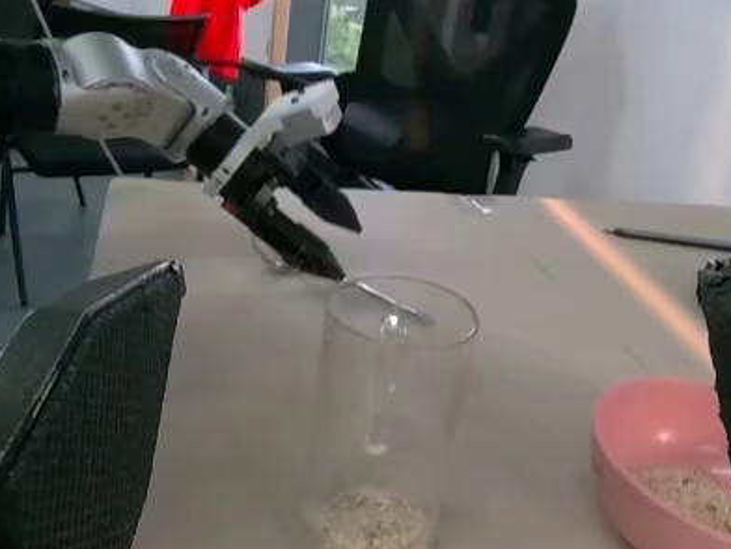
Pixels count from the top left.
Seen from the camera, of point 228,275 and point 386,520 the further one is point 228,275.
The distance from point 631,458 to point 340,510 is 0.175 m.
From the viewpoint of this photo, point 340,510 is 0.356 m away.
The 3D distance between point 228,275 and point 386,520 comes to 0.298 m.
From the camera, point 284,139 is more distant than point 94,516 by 0.447 m.
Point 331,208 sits 0.574 m from the camera.
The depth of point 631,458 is 0.421 m.
